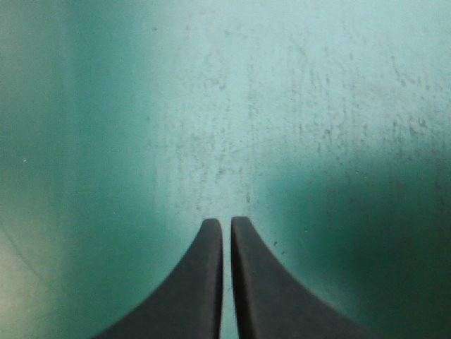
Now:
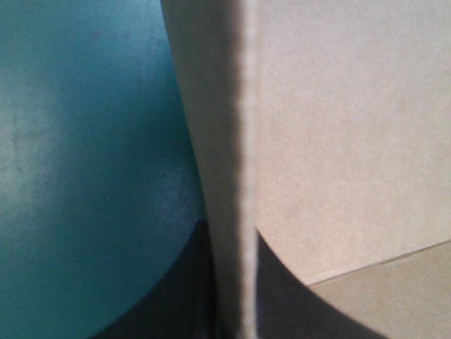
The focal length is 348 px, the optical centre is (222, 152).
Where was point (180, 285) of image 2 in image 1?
on the gripper
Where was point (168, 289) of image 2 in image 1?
on the gripper
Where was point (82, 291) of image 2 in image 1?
out of view
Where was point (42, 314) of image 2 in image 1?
out of view
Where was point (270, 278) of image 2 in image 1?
on the gripper
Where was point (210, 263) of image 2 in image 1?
on the gripper
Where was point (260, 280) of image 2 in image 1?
on the gripper
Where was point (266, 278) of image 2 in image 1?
on the gripper
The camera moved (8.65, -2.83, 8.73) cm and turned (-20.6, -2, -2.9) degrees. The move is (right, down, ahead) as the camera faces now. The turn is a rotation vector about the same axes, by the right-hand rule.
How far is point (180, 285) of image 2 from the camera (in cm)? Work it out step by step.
Same point in image 1: it moves with the camera, so can't triangulate
Depth by eye ≈ 7.7 cm
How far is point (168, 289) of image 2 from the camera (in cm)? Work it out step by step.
Same point in image 1: it moves with the camera, so can't triangulate
Depth by eye ≈ 7.5 cm
